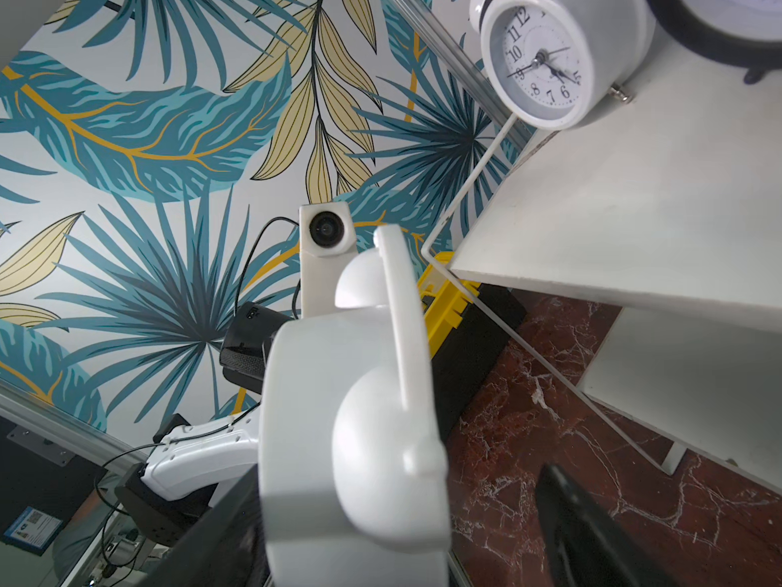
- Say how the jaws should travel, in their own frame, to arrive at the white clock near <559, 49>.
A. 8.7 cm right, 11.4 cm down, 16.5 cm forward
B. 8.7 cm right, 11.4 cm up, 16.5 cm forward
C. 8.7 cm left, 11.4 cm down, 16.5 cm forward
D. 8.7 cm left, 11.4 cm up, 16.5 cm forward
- B.
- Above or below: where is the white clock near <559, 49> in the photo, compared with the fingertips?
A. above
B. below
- A.
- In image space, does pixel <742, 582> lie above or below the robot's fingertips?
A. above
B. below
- B.
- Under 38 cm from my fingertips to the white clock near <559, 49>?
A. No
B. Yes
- B.
